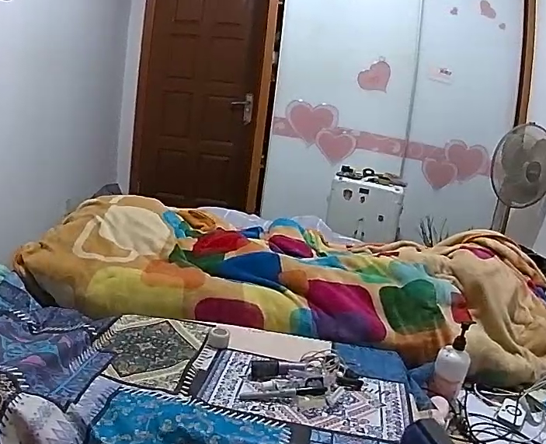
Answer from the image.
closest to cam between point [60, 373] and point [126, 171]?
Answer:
Point [60, 373]
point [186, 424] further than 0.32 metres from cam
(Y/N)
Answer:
Y
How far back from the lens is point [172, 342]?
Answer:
About 0.80 metres
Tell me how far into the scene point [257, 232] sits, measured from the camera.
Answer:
About 1.55 metres
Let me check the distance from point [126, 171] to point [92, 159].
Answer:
About 0.51 metres
